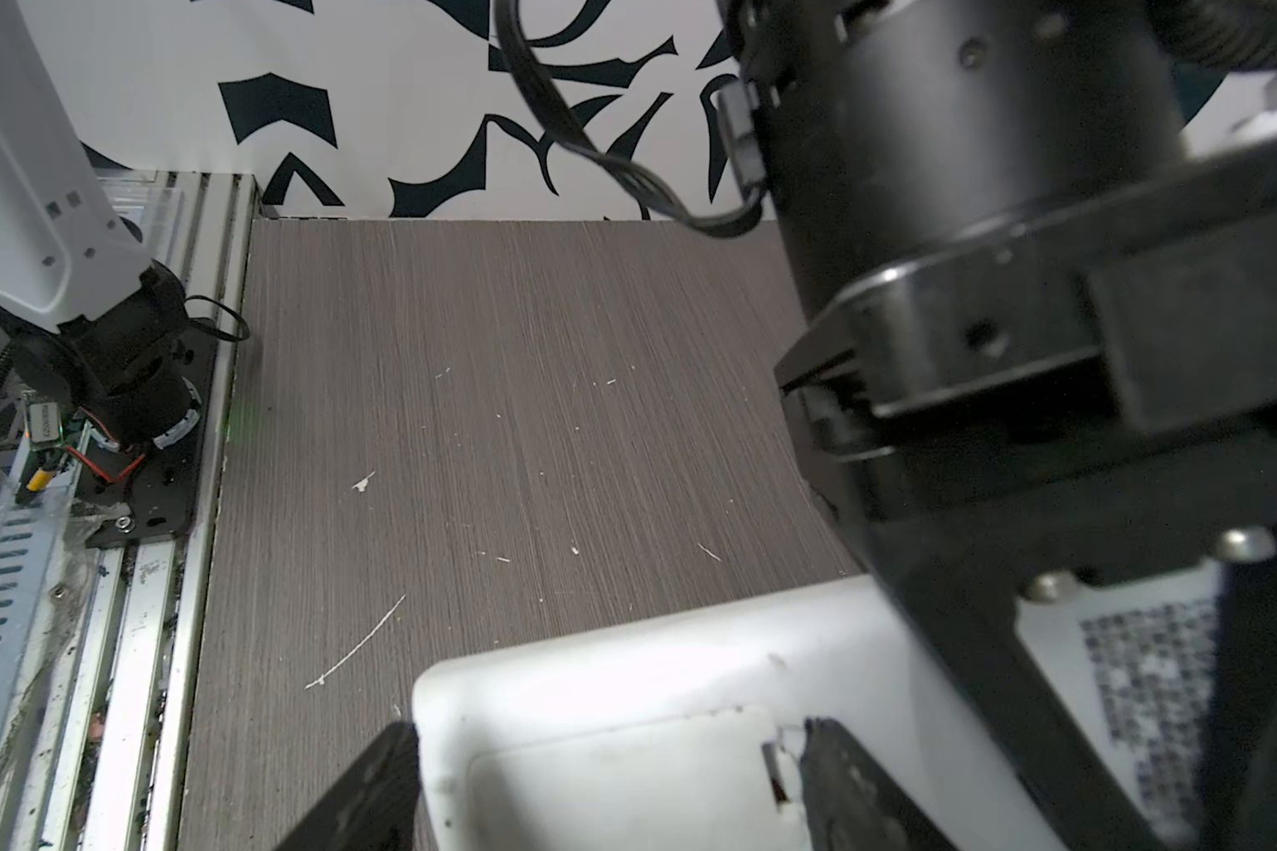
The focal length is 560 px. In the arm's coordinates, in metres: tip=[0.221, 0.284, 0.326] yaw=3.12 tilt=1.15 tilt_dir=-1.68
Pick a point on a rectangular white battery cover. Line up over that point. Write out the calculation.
Rectangular white battery cover: pixel (633, 819)
Where the gripper would land: (605, 756)
Error right in the picture ≈ 0.007 m
Error up in the picture ≈ -0.008 m
Picture right, in the arm's axes = (cos(yaw), sin(yaw)) = (cos(3.12), sin(3.12)) = (-1.000, 0.022)
Picture up, in the arm's axes = (-sin(yaw), cos(yaw)) = (-0.022, -1.000)
Move = error right · picture right + error up · picture up = 0.007 · (-1.000, 0.022) + (-0.008) · (-0.022, -1.000) = (-0.007, 0.008) m
Target = tip + move = (0.221, 0.284) + (-0.007, 0.008) = (0.214, 0.292) m
Length of the move = √((-0.007)² + 0.008²) = 0.011 m
Lined up to begin with (within 0.02 m)? 0.011 < 0.02, so yes
